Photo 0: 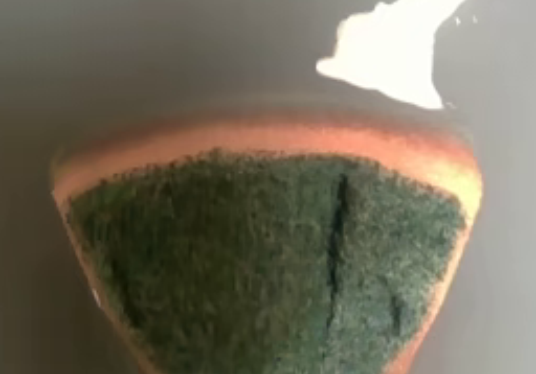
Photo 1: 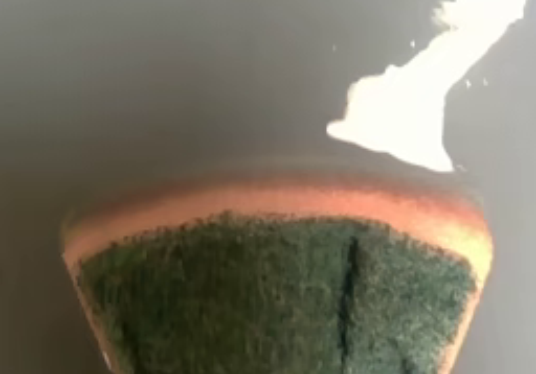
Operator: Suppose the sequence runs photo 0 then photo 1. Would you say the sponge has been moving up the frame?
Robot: No.
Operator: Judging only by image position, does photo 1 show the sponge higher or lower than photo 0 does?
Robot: Lower.
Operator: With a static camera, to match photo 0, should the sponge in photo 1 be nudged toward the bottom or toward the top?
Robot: Toward the top.
